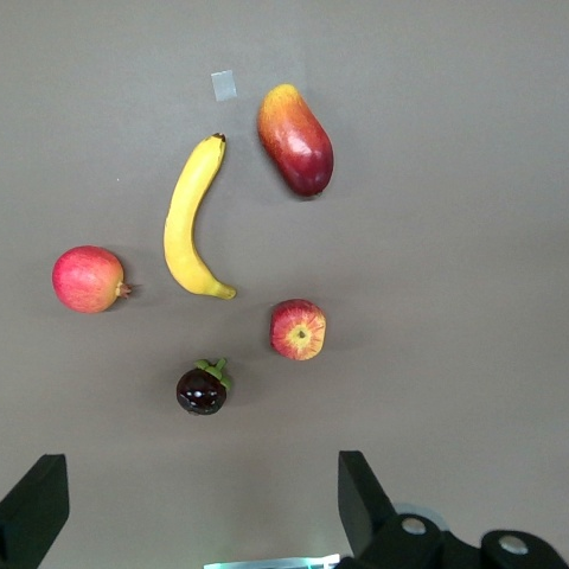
Input: If this image is rotated 90 degrees counterclockwise, would the banana end up below or above the gripper?
Output: below
Input: Which of left or right would make the claim 'the banana isn't on the gripper's ___' the truth, judging by the camera view?
Output: right
